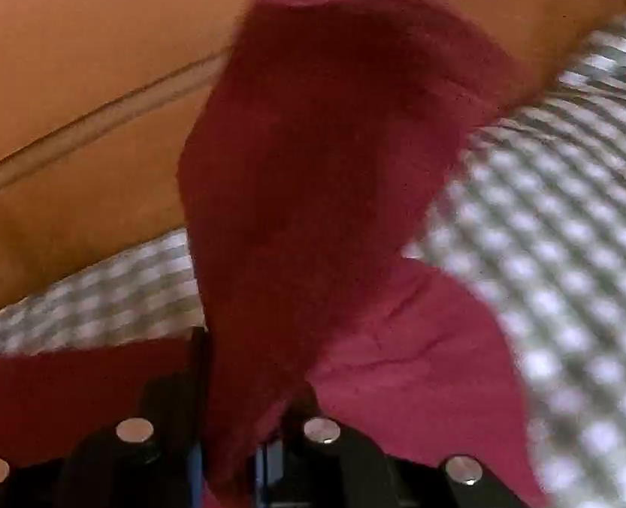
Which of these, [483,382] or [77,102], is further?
[77,102]

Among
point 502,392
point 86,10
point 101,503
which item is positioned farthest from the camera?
point 86,10

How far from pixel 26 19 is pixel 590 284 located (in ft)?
1.508

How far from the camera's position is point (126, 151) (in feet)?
1.279

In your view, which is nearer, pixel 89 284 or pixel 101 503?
pixel 101 503

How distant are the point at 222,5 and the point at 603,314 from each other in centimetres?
35.8

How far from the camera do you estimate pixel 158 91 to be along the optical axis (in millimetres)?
369

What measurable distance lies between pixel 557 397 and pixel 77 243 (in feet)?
1.407

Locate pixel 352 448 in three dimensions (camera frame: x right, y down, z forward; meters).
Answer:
(0.008, 0.034, 0.077)

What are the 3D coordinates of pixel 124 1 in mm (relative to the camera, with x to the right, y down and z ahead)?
(-143, -205, 316)

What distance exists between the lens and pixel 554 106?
40.6 centimetres

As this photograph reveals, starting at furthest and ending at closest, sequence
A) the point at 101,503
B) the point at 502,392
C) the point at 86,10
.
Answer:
the point at 86,10 > the point at 502,392 > the point at 101,503

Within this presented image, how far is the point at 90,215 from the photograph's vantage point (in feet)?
1.356

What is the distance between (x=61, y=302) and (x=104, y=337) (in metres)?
0.082

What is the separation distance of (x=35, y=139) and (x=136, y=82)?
0.107 metres

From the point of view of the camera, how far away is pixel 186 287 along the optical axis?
35.4cm

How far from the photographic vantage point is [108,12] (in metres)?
0.317

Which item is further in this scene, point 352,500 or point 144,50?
point 144,50

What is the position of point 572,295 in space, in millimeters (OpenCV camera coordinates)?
(165, 27, 263)

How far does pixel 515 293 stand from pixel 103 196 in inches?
14.11

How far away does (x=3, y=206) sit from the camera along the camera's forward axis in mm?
380

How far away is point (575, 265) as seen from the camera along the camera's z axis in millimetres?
277

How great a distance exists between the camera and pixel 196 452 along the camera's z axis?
3.01 inches
